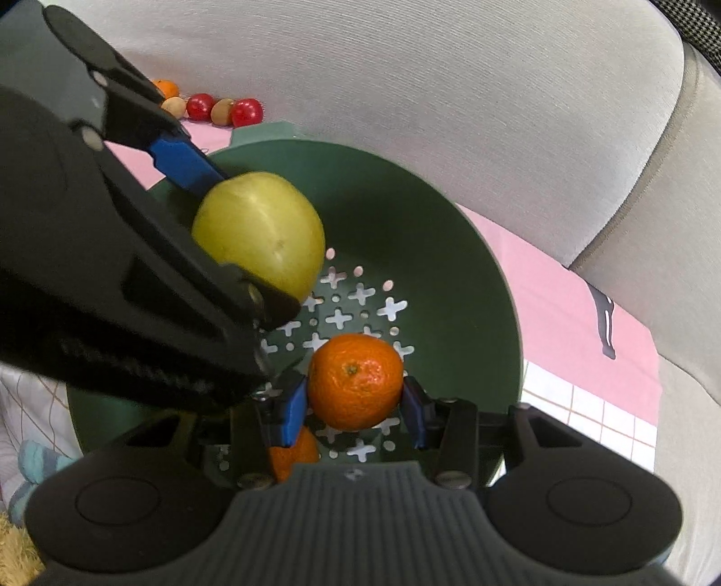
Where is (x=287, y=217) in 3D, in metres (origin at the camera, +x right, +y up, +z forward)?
(-0.029, 0.036, 0.127)

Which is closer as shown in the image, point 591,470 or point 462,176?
point 591,470

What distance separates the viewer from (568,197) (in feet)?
0.756

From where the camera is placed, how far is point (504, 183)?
245 mm

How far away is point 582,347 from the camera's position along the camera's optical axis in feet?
0.744

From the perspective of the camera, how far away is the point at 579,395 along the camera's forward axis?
0.208 meters

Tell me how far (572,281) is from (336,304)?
8.30 inches

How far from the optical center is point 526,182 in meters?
0.237

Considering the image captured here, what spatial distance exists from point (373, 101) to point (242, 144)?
0.143 meters

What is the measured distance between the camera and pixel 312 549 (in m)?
0.039

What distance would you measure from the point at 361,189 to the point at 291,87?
0.162m

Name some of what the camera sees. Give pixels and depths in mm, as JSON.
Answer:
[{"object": "small orange mandarin", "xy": [355, 386], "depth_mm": 131}]

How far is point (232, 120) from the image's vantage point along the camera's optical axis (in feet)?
0.849

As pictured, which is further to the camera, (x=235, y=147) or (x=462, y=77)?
(x=462, y=77)

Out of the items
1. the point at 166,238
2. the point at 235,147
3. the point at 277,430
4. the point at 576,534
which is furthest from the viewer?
the point at 235,147

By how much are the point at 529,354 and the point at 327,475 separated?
0.661 ft

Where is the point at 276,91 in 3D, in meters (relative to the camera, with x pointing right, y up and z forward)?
(-0.074, 0.192, 0.248)

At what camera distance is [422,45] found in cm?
19.1
